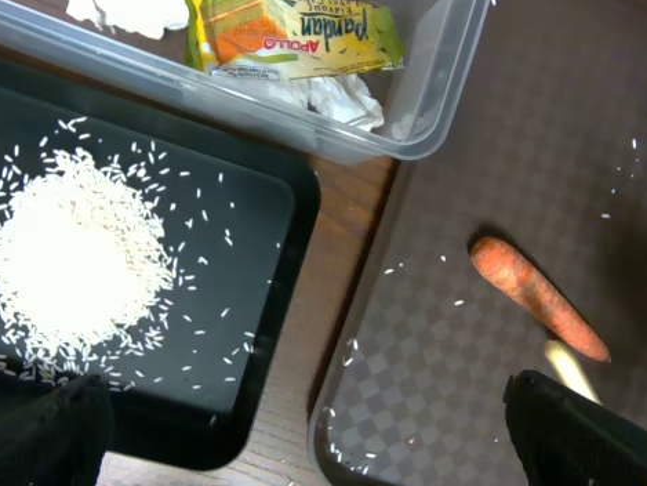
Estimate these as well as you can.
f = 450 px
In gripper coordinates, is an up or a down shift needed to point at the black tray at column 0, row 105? up
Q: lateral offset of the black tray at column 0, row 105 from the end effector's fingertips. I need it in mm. 186 mm left
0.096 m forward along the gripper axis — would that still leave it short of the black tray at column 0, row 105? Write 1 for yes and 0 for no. 1
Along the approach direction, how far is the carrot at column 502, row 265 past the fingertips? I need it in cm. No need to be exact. 19 cm
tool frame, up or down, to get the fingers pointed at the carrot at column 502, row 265 down
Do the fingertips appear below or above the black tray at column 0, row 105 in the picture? below
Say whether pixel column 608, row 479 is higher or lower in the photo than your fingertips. lower
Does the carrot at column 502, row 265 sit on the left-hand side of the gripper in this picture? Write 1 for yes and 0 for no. 0
